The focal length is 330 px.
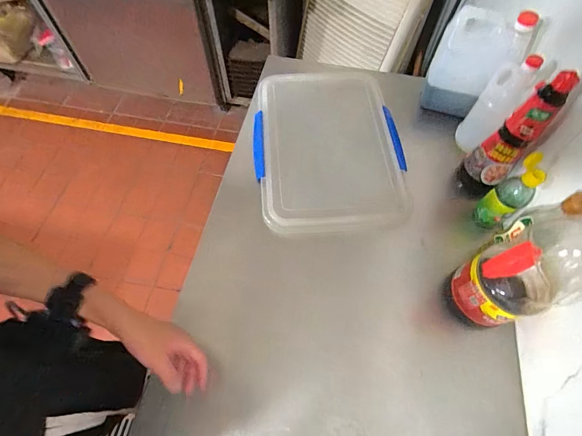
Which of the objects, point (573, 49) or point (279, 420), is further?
point (573, 49)

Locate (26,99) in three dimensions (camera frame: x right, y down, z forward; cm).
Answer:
(-159.3, -71.9, 203.6)

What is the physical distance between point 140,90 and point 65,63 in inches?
17.57

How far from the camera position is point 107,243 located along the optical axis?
162.2cm

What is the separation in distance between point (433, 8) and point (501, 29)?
0.78 m

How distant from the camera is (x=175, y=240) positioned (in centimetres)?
156.4

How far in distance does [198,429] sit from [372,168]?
59.6cm

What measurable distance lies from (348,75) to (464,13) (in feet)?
0.97

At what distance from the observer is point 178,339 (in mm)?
440

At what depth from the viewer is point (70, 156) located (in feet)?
6.45

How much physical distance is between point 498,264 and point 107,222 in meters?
1.77

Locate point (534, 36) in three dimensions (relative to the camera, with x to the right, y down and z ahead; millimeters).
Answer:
(493, -368, 650)

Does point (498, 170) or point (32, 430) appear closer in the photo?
point (32, 430)

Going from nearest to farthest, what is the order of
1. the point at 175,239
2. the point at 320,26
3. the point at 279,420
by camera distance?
the point at 279,420, the point at 175,239, the point at 320,26

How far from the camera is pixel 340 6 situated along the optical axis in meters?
1.59

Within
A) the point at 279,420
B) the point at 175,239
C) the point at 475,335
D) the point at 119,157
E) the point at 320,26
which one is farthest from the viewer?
the point at 119,157

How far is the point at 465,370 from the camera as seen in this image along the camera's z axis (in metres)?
0.55

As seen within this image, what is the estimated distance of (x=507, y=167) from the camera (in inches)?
24.91

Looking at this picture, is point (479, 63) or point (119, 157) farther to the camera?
point (119, 157)

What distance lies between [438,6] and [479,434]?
144.7 cm

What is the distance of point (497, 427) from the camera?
0.50 m

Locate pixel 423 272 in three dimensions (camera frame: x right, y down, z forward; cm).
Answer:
(26.7, 11.0, 64.8)

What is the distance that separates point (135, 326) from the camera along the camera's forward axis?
1.366 ft
